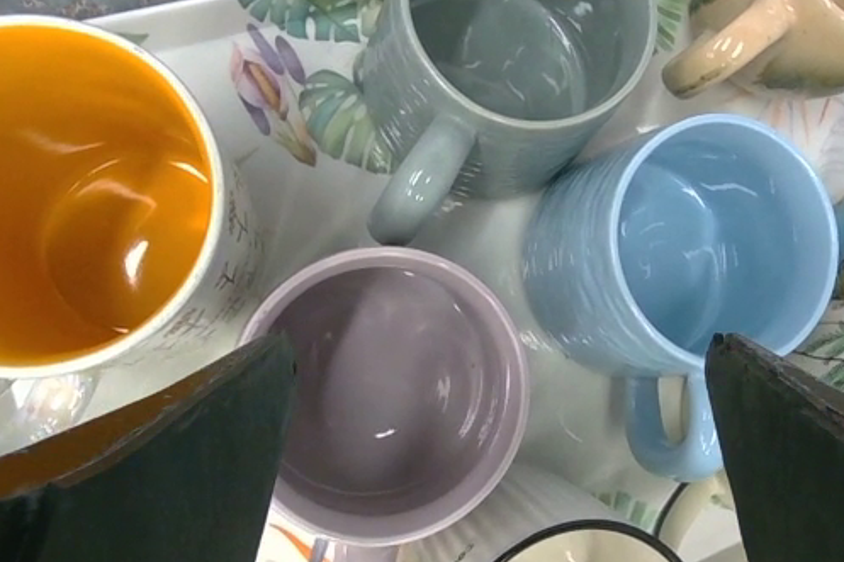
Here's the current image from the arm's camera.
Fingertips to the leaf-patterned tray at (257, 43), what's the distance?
0.219 metres.
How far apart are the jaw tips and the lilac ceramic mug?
0.165 metres.
